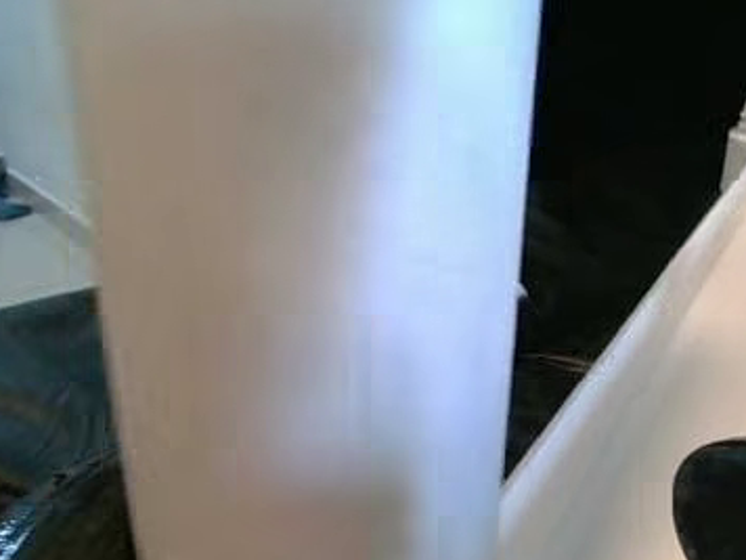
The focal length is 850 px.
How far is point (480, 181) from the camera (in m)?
0.06
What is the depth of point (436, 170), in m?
0.06
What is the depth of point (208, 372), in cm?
6.3
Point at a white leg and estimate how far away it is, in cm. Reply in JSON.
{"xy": [309, 84], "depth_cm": 5.7}
